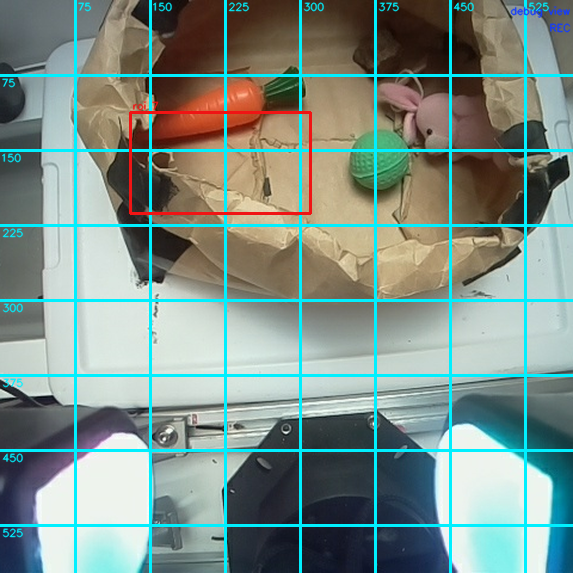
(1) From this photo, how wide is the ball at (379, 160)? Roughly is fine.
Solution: 4 cm
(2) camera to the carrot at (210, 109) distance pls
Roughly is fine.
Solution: 28 cm
